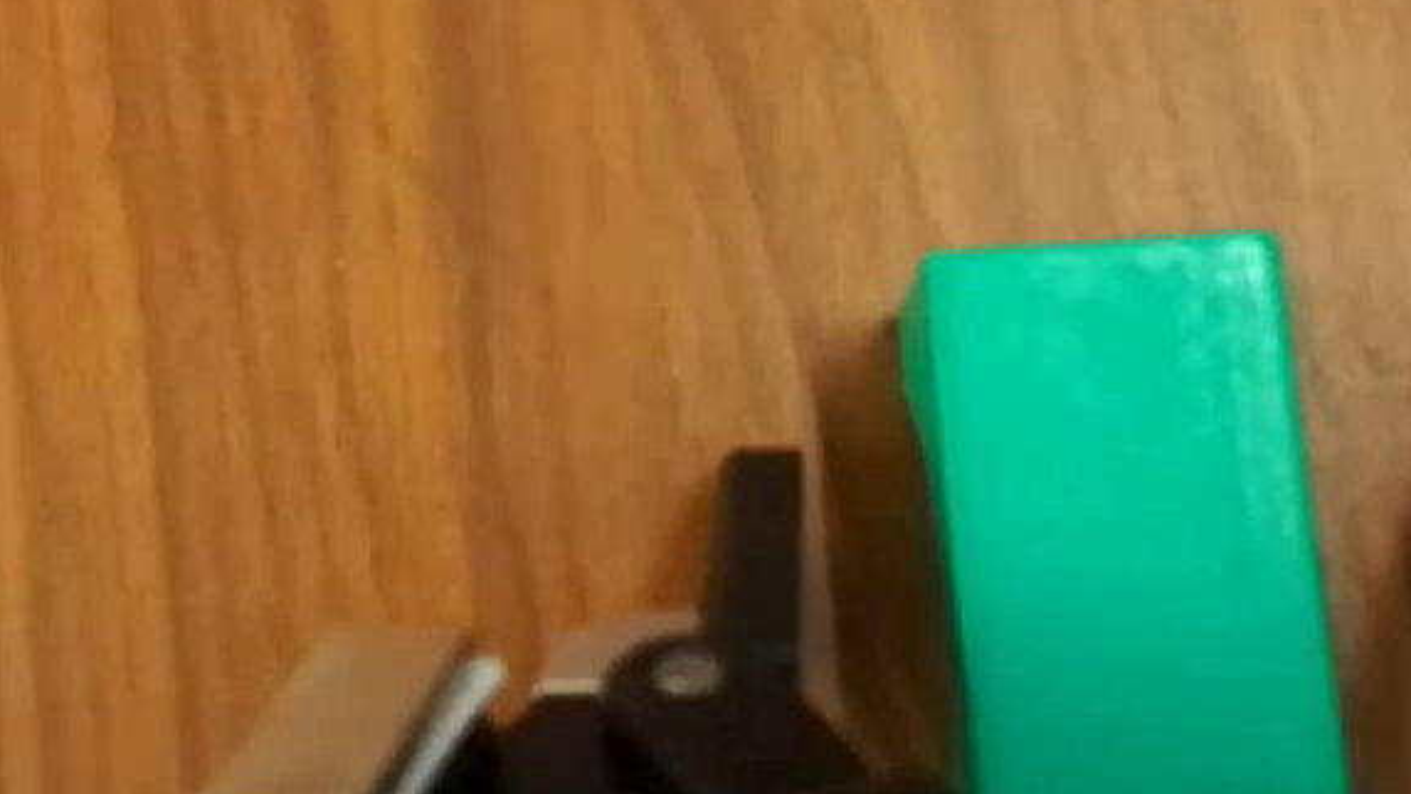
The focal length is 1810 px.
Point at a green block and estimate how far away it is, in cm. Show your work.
Position in the image: (1091, 351)
Edges: (956, 623), (1320, 577)
Apparent size = √((1320 − 956)² + (623 − 577)²) = 367 px
Physical size ≈ 3.1 cm
Depth = focal length × physical size / apparent size = 1810 × 3.1 / 367 = 15.3 cm
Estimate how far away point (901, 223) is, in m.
0.183
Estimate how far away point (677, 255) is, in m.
0.181
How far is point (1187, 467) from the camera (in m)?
0.152
